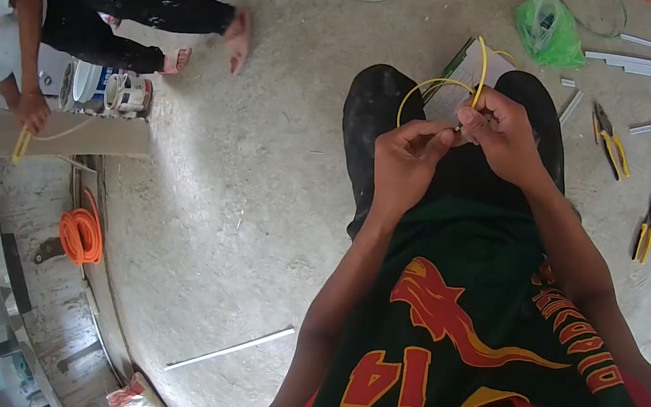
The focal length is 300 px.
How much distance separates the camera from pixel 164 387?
1.501 metres

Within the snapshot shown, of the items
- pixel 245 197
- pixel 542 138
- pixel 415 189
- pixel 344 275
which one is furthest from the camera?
pixel 245 197

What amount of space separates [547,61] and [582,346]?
724 millimetres

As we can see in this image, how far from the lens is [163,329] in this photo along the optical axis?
138.1 cm

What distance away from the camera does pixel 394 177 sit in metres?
0.312

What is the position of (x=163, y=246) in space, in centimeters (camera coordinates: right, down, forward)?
(-76.2, 20.0, 125.4)

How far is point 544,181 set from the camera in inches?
10.15

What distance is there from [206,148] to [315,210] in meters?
0.499

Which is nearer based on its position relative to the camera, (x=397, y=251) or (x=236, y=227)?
(x=397, y=251)

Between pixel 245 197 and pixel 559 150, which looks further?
pixel 245 197

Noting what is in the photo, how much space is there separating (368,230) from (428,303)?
0.112 m

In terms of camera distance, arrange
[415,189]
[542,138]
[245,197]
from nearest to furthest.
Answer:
1. [415,189]
2. [542,138]
3. [245,197]

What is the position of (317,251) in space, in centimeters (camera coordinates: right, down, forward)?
(-2.6, 14.6, 91.8)

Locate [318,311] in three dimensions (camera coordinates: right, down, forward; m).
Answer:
(-0.012, 0.141, 0.381)

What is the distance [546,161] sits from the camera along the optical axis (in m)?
0.403

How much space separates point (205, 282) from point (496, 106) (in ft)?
3.934

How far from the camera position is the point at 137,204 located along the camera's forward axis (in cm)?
130.3

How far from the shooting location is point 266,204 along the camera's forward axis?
0.982 meters

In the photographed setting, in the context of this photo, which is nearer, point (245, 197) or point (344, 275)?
point (344, 275)

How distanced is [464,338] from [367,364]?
11.6cm

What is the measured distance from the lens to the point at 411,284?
0.344 m

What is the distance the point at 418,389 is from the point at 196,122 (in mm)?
1152

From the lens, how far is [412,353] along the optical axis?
0.777 ft
